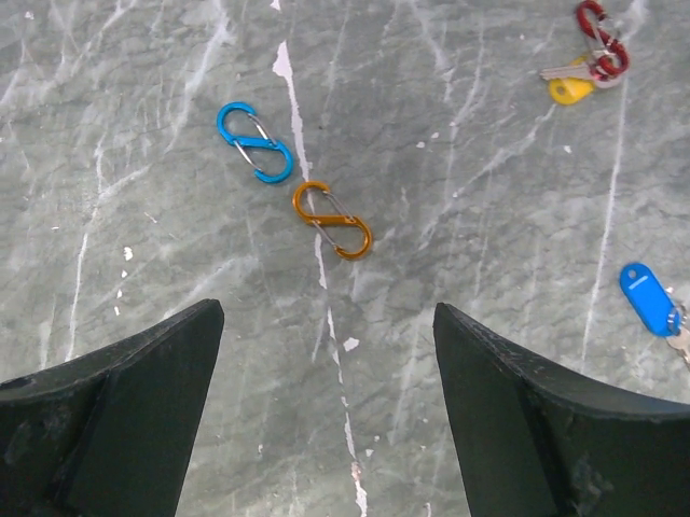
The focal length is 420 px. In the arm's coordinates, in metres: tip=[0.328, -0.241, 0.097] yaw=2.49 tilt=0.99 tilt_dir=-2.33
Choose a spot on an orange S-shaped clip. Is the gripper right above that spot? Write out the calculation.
Orange S-shaped clip: pixel (343, 220)
Spot straight below the gripper: (325, 312)
Error right in the picture ≈ 0.009 m
Error up in the picture ≈ 0.051 m
Picture right, in the arm's axes = (cos(yaw), sin(yaw)) = (cos(2.49), sin(2.49)) = (-0.795, 0.606)
Picture up, in the arm's axes = (-sin(yaw), cos(yaw)) = (-0.606, -0.795)
Move = error right × picture right + error up × picture up = 0.009 × (-0.795, 0.606) + 0.051 × (-0.606, -0.795) = (-0.038, -0.035) m
Target = tip + move = (0.328, -0.241) + (-0.038, -0.035) = (0.290, -0.276) m
Distance to move = √((-0.038)² + (-0.035)²) = 0.052 m
Lined up (within 0.02 m)? 0.052 ≥ 0.02, so no
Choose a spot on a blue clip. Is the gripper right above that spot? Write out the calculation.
Blue clip: pixel (266, 142)
Spot straight below the gripper: (325, 312)
Error right in the picture ≈ -0.033 m
Error up in the picture ≈ 0.093 m
Picture right, in the arm's axes = (cos(yaw), sin(yaw)) = (cos(2.49), sin(2.49)) = (-0.795, 0.606)
Picture up, in the arm's axes = (-sin(yaw), cos(yaw)) = (-0.606, -0.795)
Move = error right × picture right + error up × picture up = -0.033 × (-0.795, 0.606) + 0.093 × (-0.606, -0.795) = (-0.030, -0.094) m
Target = tip + move = (0.328, -0.241) + (-0.030, -0.094) = (0.298, -0.335) m
Distance to move = √((-0.030)² + (-0.094)²) = 0.099 m
Lined up (within 0.02 m)? 0.099 ≥ 0.02, so no
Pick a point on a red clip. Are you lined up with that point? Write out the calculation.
Red clip: pixel (623, 65)
Spot straight below the gripper: (325, 312)
Error right in the picture ≈ 0.185 m
Error up in the picture ≈ 0.152 m
Picture right, in the arm's axes = (cos(yaw), sin(yaw)) = (cos(2.49), sin(2.49)) = (-0.795, 0.606)
Picture up, in the arm's axes = (-sin(yaw), cos(yaw)) = (-0.606, -0.795)
Move = error right × picture right + error up × picture up = 0.185 × (-0.795, 0.606) + 0.152 × (-0.606, -0.795) = (-0.239, -0.009) m
Target = tip + move = (0.328, -0.241) + (-0.239, -0.009) = (0.089, -0.250) m
Distance to move = √((-0.239)² + (-0.009)²) = 0.239 m
Lined up (within 0.02 m)? 0.239 ≥ 0.02, so no
